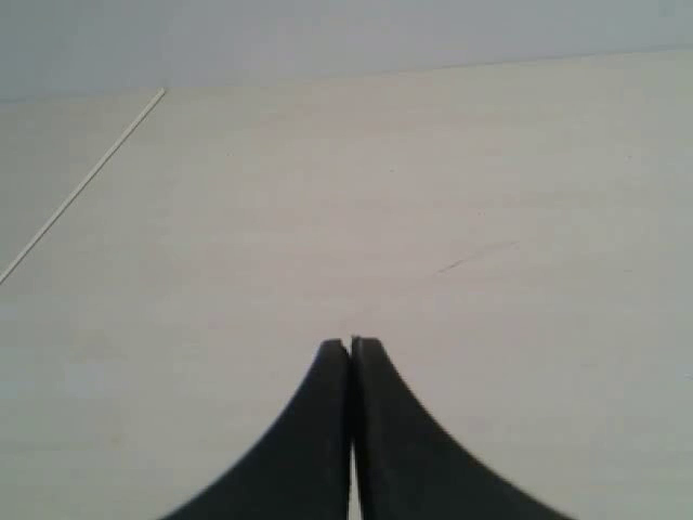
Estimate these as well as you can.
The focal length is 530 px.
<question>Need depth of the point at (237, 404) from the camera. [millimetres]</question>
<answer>Its depth is about 311 millimetres.</answer>
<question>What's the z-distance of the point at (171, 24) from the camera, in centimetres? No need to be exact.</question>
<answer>Somewhere near 64 centimetres.</answer>
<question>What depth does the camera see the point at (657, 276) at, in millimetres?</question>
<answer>It's roughly 349 millimetres from the lens.</answer>
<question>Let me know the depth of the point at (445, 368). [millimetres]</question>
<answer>I'd estimate 313 millimetres.</answer>
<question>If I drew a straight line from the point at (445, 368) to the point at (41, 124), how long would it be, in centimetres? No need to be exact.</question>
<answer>61 centimetres or so.</answer>
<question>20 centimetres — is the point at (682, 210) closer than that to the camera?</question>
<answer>No</answer>
